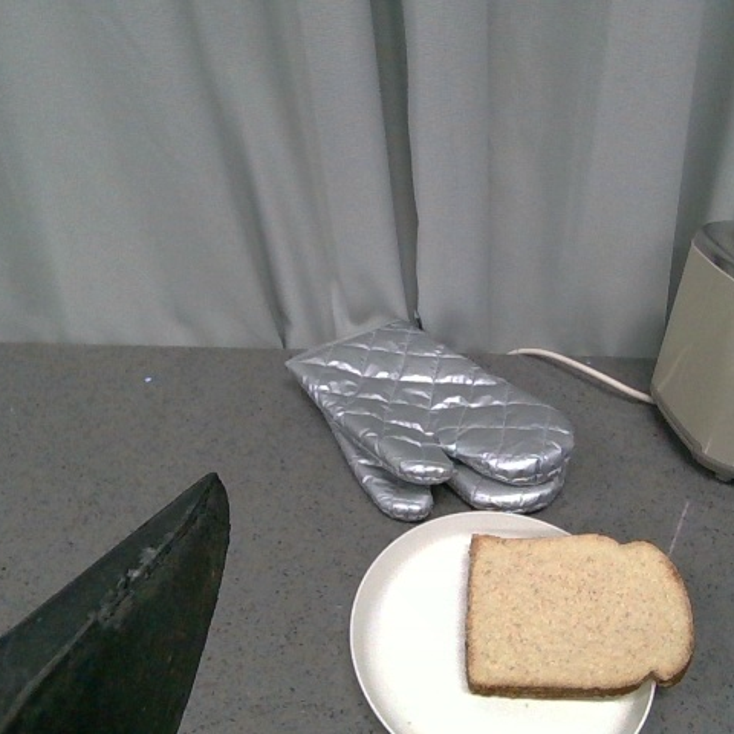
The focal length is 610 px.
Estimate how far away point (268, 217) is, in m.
0.61
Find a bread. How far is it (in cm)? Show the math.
Pixel: (574, 615)
Endpoints: (467, 616), (691, 616)
Size in pixels = 691 - 467 = 224 px
Physical size ~ 14.0 cm
Depth = focal length * physical size / size in pixels = 610 * 14.0 / 224 = 38.1 cm
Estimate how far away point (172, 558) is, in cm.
7.8
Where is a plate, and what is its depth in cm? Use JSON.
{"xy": [410, 603], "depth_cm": 41.2}
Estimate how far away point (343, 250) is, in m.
0.61
